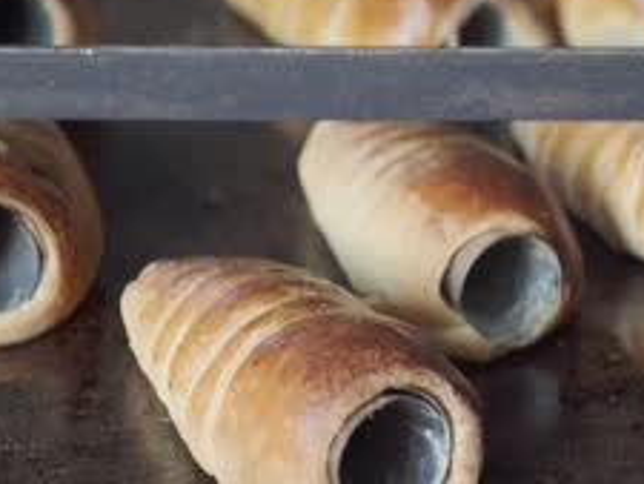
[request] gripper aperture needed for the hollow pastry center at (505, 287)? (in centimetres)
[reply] 3.1
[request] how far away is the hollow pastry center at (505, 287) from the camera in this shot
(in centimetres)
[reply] 88.5
